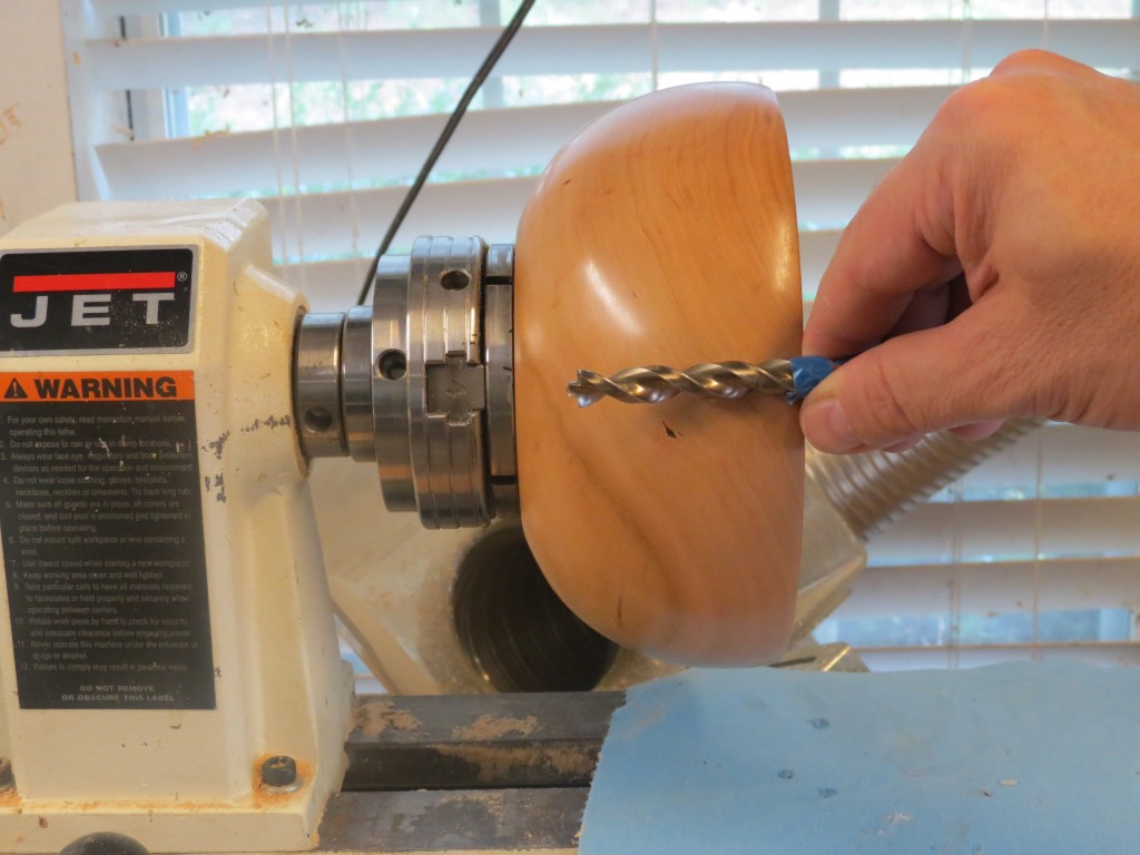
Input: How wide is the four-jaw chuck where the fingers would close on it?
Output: 9.9 cm
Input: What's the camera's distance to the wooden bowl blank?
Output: 44.3 cm
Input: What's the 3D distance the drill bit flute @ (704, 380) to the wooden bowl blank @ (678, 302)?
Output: 2.6 cm
